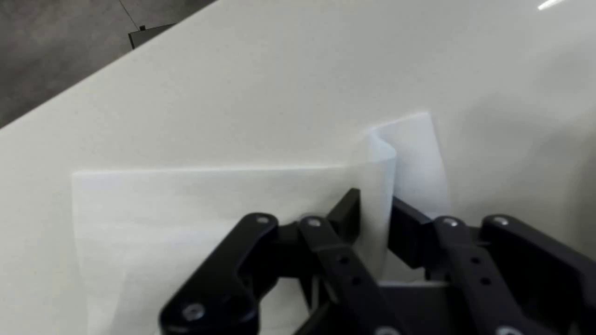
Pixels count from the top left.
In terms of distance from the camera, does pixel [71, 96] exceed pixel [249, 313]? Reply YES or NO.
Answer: YES
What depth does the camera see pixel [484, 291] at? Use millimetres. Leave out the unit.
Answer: 83
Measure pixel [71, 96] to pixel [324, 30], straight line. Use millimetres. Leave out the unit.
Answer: 118
